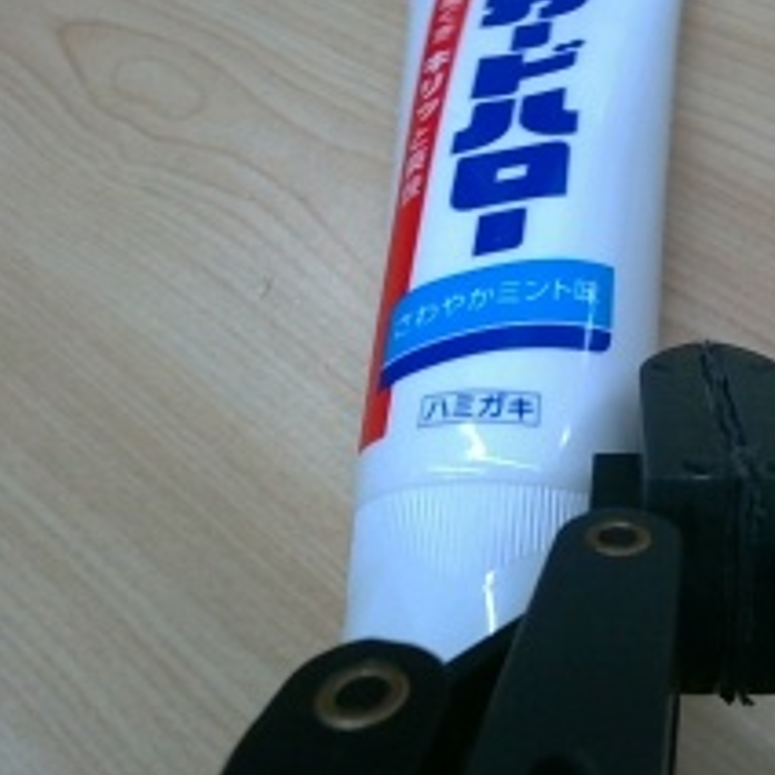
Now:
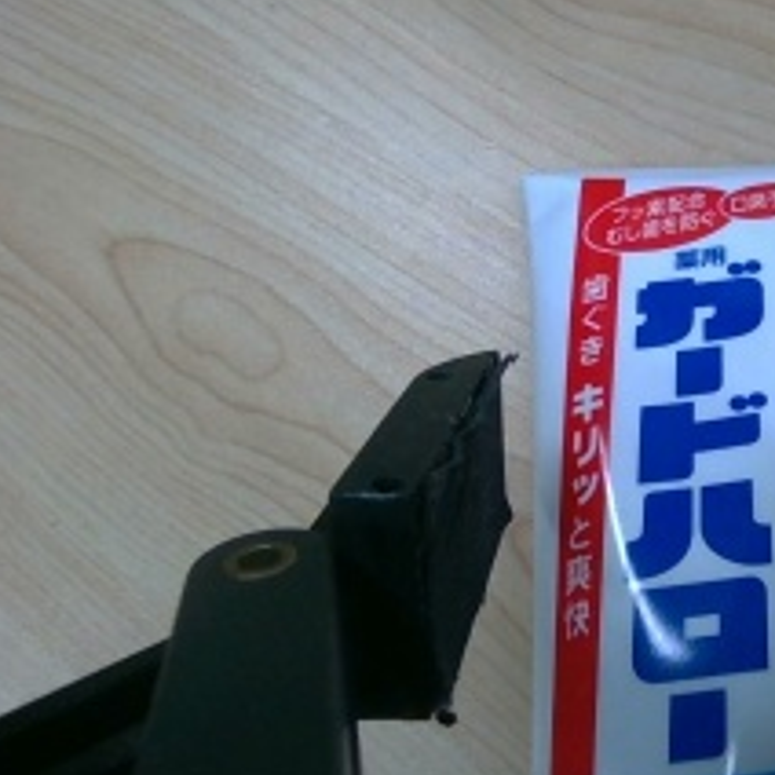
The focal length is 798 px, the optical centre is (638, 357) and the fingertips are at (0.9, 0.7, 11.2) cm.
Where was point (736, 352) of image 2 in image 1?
[563, 22]
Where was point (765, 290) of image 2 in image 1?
out of view
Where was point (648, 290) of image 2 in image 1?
out of view
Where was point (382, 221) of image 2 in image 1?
[301, 5]
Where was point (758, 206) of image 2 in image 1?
out of view
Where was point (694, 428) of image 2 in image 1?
[522, 66]
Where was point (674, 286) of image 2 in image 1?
out of view
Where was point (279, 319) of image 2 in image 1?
[204, 75]
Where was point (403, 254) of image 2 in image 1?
[318, 27]
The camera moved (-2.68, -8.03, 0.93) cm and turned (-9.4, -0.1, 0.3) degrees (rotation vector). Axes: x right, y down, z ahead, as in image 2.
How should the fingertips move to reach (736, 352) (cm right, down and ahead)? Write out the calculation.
Same point in image 1: (563, 22)
Lens distortion: small
Without the rotation = (563, 22) rotated by (9.4, 0.1, -0.3) degrees = (556, -144)
Parallax in y = -144 - 352 = -496 px
Pixels from centre = -144 - 357 = -501 px
Depth = (focal length * move down - pixels from centre * move ahead) / parallax = (798 * (-8.03) - (-501) * 0.93) / (-496) = (-6407.94 - (-465.93)) / (-496) = -5942.01 / (-496) = 12.0 cm
Right of the camera = (x - centre x) * depth / focal length = (736 - 638) * 12.0 / 798 = 1.5 cm
Down from the camera = (y - centre y) * depth / focal length = (352 - 357) * 12.0 / 798 = -0.1 cm
Offset = (right, down, depth) - fingertips = (1.5, -0.1, 12.0) - (0.9, 0.7, 11.2) = (0.6, -0.8, 0.8) cm
Between the fingers? maybe
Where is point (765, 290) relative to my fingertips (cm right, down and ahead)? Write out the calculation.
Same point in image 1: out of view, so can't triangulate
Depth ≈ 12.3 cm
Right of the camera = (x - centre x) * depth / focal length = (765 - 638) * 12.3 / 798 = 2.0 cm
Down from the camera = (y - centre y) * depth / focal length = (290 - 357) * 12.3 / 798 = -1.0 cm
Offset = (right, down, depth) - fingertips = (2.0, -1.0, 12.3) - (0.9, 0.7, 11.2) = (1.1, -1.7, 1.1) cm
Between the fingers? no
